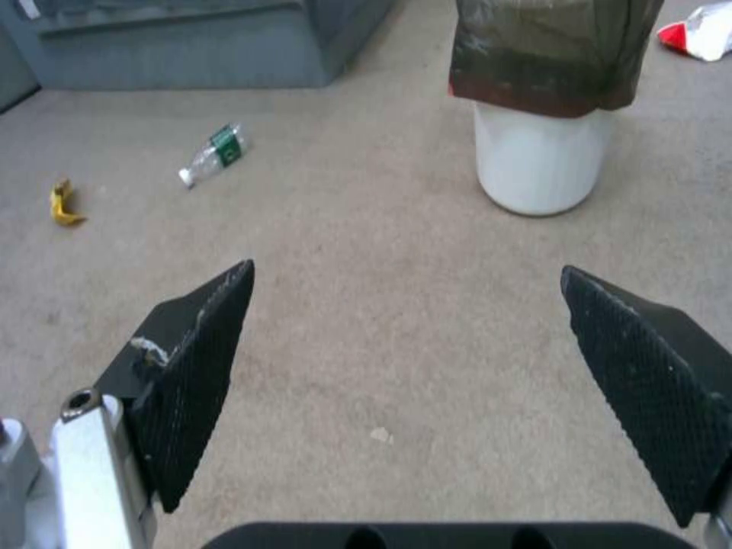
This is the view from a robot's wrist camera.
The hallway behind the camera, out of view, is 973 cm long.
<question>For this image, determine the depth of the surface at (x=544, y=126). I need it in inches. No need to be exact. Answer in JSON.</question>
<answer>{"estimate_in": 21}</answer>
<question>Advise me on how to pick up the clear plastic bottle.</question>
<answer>Grip it gently around the middle so the thin plastic isn't crushed.</answer>
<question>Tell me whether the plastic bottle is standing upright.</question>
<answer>No, it's lying down.</answer>
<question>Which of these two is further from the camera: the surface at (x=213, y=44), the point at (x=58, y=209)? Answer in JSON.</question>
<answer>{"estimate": "surface at (x=213, y=44)"}</answer>
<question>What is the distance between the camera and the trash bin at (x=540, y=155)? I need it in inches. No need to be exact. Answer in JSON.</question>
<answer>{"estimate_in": 22}</answer>
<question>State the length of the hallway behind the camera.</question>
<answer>The hallway behind the camera is 973 cm long.</answer>
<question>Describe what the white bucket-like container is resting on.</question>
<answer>The white container is resting on the bare, beige-grey floor.</answer>
